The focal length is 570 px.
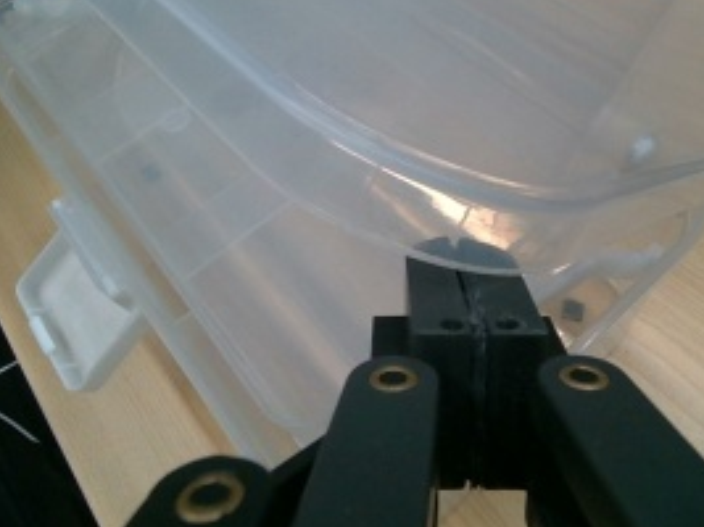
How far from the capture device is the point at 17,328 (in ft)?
1.117

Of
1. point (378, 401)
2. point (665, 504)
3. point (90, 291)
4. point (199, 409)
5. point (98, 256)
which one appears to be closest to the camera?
point (665, 504)

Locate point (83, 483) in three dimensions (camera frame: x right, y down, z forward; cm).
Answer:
(-12.7, 10.5, 28.9)

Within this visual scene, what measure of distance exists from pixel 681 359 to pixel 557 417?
9.59 inches

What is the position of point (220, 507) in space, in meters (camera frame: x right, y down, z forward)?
(-0.012, 0.023, 0.057)

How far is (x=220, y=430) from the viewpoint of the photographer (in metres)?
0.289

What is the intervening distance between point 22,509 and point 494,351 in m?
0.315

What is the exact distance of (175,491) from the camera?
0.057m

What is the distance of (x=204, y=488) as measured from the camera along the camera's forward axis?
5.8cm

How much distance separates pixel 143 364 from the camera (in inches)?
12.44

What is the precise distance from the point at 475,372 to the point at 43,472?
0.331 meters

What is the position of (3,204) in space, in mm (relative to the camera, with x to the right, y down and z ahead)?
(-227, -39, 396)

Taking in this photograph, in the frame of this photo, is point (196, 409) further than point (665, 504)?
Yes

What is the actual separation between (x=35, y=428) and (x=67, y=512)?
0.070m

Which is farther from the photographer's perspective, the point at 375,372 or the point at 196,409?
the point at 196,409

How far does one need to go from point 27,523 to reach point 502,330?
1.021 ft

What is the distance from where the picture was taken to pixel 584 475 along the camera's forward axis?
5.6 centimetres

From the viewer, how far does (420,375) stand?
0.073 metres

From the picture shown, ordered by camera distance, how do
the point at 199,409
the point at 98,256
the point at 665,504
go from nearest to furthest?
the point at 665,504
the point at 98,256
the point at 199,409

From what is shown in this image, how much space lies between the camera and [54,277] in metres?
0.266

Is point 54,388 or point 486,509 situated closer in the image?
point 486,509

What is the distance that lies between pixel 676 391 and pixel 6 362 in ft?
1.384

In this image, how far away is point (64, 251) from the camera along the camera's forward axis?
263mm
